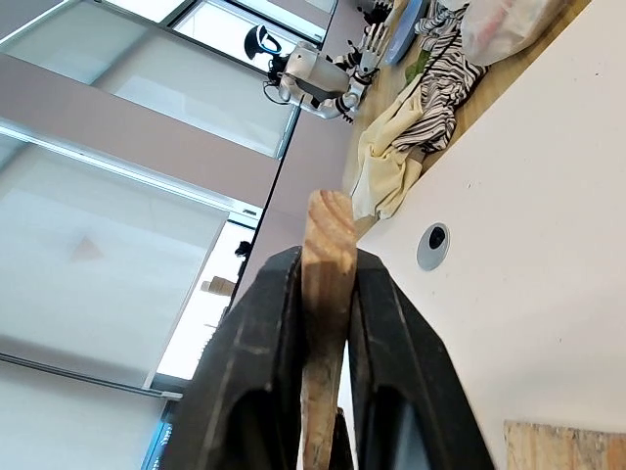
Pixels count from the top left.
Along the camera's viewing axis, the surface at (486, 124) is 0.331 metres out.
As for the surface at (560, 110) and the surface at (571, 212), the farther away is the surface at (560, 110).
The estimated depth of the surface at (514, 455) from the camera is 0.167 metres.
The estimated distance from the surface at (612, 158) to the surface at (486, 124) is 0.158 metres.
